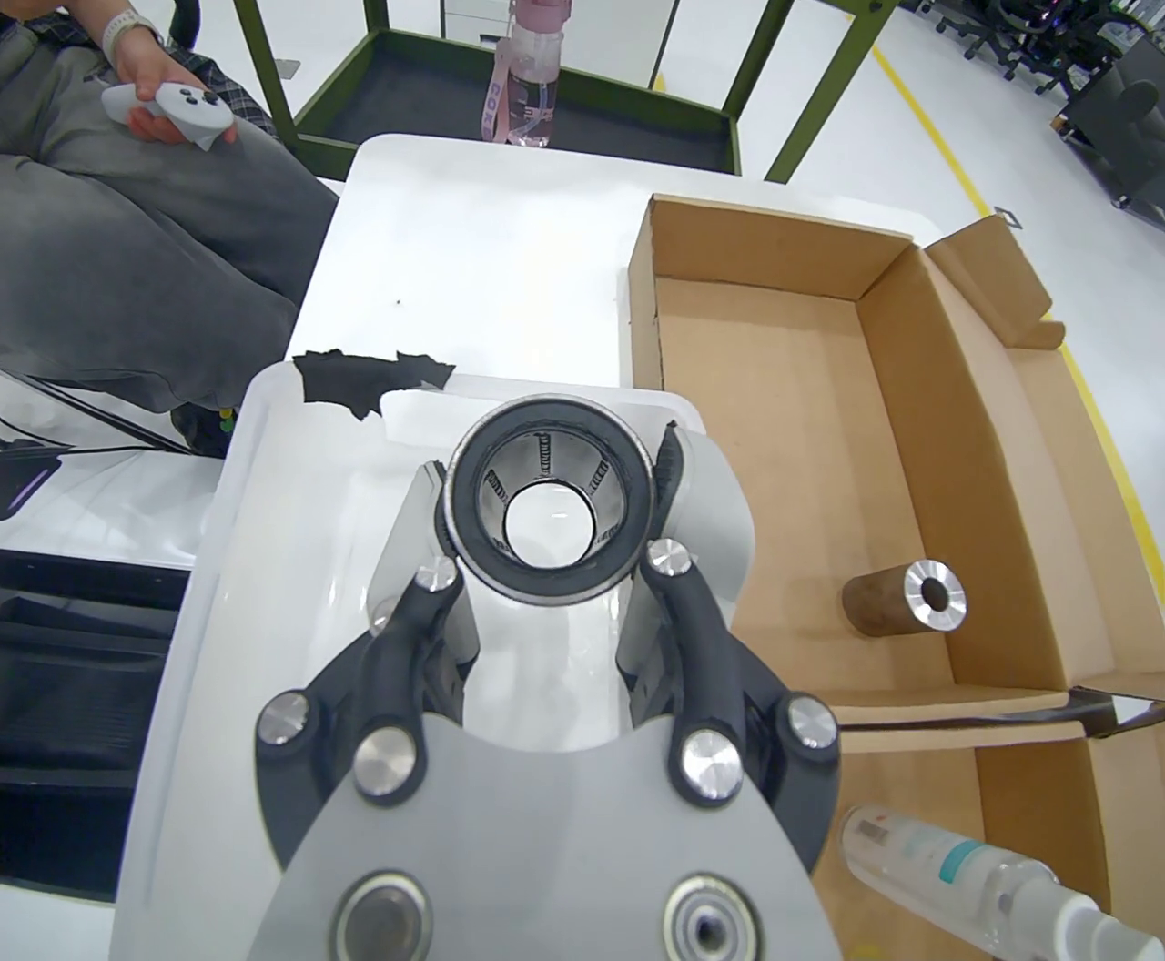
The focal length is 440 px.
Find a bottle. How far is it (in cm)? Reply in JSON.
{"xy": [535, 41], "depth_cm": 56.1}
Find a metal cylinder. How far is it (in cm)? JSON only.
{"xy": [912, 599], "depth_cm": 22.1}
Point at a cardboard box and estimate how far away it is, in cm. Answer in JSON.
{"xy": [887, 395], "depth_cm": 33.1}
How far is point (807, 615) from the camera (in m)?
0.26
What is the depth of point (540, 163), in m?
0.40
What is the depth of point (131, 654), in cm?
47.0
